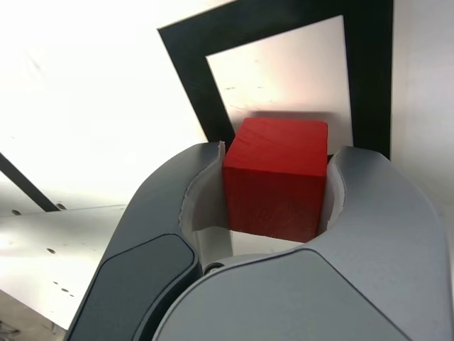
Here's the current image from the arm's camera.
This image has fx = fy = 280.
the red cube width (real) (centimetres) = 3.8
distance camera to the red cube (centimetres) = 10.6
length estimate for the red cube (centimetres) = 5.3
